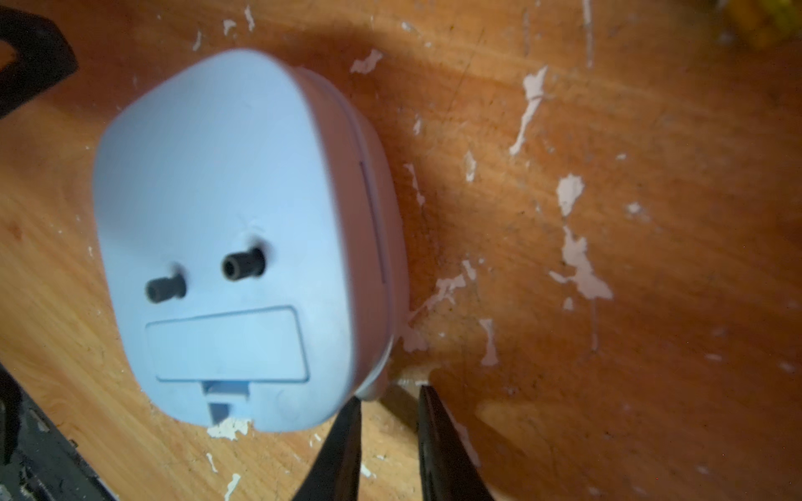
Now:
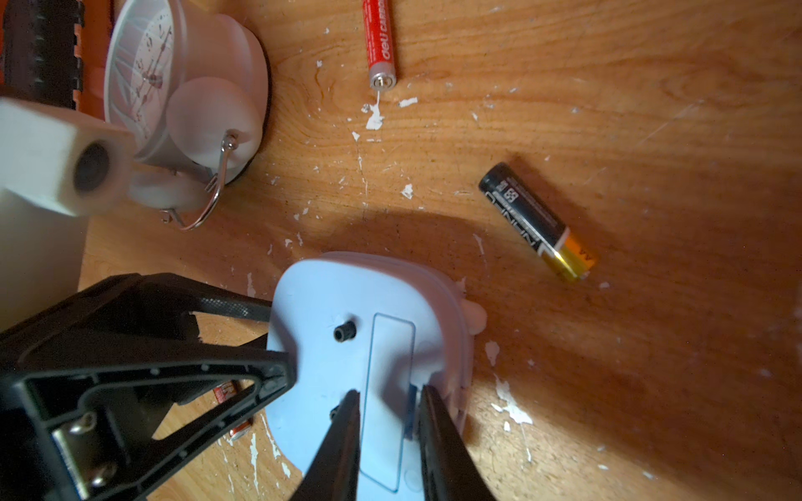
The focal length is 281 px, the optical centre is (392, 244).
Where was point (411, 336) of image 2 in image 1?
moved
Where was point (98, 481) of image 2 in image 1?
out of view
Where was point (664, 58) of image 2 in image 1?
out of view
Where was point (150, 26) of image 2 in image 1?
out of view
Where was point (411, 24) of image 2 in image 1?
out of view
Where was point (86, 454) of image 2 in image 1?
out of view
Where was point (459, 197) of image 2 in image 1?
out of view
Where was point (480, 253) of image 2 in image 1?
[584, 21]
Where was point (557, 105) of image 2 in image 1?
out of view
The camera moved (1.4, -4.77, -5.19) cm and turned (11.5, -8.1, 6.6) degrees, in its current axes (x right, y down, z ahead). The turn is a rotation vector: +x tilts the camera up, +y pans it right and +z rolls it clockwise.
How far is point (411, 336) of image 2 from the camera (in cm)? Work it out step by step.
Match in image 1: it moved, so can't triangulate
Depth by eye ≈ 9.7 cm
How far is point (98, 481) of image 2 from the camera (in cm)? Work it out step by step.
Match in image 1: out of view, so can't triangulate
Depth by eye ≈ 9.7 cm
